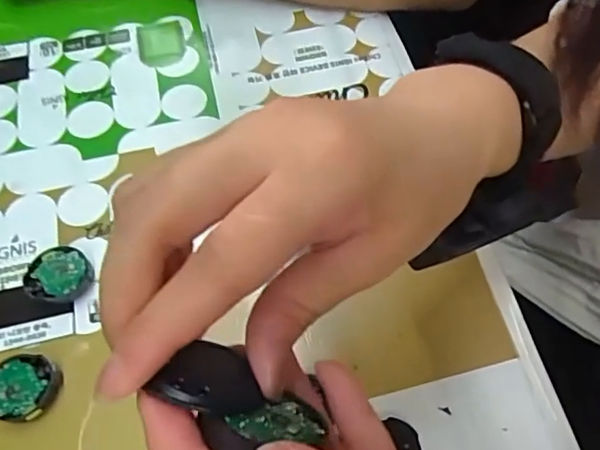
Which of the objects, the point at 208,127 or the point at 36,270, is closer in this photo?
the point at 36,270

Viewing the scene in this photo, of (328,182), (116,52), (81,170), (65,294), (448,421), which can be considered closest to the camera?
(328,182)

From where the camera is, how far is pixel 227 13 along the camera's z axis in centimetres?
39.8

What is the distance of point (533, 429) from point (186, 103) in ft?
0.878

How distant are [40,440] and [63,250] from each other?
9.3cm

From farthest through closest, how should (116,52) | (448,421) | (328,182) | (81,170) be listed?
(116,52)
(81,170)
(448,421)
(328,182)

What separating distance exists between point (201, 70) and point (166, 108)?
37 millimetres

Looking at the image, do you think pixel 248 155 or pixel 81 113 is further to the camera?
pixel 81 113

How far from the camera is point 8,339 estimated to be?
29.7 cm

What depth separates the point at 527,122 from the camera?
0.680 feet

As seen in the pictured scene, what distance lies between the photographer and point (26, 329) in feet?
0.982

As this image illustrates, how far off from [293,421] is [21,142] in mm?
288

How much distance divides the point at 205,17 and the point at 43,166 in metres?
0.144

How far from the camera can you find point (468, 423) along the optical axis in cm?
25.7

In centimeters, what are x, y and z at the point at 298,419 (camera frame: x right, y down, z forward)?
(0.0, 4.9, 14.4)

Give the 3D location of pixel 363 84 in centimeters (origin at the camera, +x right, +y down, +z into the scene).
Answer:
(4.0, -8.8, 36.2)

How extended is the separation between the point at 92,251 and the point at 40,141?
0.275 feet

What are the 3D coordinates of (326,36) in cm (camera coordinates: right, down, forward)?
(1.8, -12.5, 38.6)

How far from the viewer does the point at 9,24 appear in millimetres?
411

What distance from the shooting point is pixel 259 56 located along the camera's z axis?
379mm

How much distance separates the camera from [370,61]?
373 millimetres

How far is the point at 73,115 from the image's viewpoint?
1.202 feet

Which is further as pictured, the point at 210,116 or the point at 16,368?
the point at 210,116
